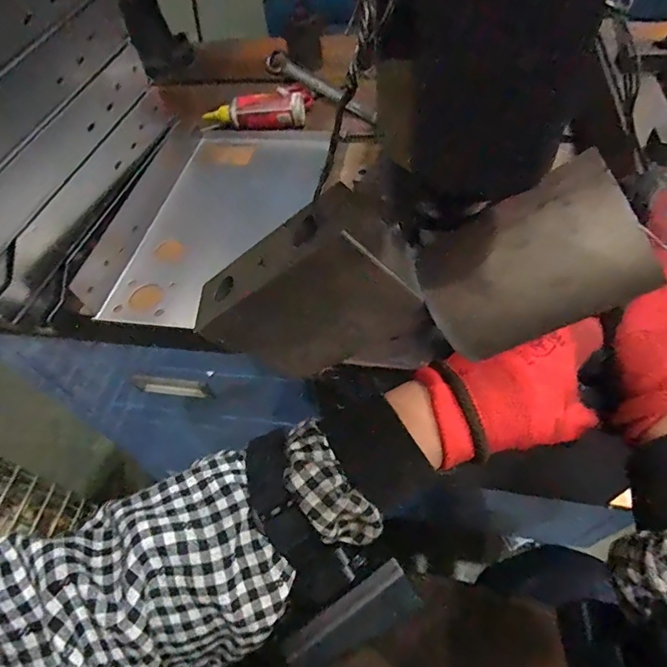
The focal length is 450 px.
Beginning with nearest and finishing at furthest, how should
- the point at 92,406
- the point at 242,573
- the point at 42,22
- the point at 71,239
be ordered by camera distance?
the point at 242,573
the point at 42,22
the point at 71,239
the point at 92,406

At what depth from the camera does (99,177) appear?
45.9 centimetres

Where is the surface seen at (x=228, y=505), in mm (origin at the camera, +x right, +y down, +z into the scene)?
(-51, 84, 219)

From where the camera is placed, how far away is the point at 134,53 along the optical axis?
0.476 metres

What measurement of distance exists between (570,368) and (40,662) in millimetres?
266

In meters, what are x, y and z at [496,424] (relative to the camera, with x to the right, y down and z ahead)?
(0.082, 0.046, 0.226)

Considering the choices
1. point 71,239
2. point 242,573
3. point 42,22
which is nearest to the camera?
point 242,573

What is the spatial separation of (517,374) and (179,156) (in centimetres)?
49.1

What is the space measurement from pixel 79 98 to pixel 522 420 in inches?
18.27

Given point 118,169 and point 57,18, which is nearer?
point 57,18

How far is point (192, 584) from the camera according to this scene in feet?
0.660

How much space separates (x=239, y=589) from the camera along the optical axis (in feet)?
0.677

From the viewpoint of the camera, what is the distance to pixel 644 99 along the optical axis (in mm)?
466

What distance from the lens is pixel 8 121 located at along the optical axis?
0.355 metres

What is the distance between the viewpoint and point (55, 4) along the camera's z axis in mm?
379

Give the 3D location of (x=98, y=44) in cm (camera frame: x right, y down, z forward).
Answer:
(-22.5, -27.7, 43.2)

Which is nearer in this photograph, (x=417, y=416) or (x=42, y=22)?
(x=417, y=416)

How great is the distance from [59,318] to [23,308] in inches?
1.24

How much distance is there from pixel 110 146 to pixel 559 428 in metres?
0.483

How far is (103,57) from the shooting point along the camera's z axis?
0.438m

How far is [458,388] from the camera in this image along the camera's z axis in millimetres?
228

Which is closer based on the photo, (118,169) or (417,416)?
(417,416)

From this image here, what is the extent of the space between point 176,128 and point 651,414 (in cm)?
57.2
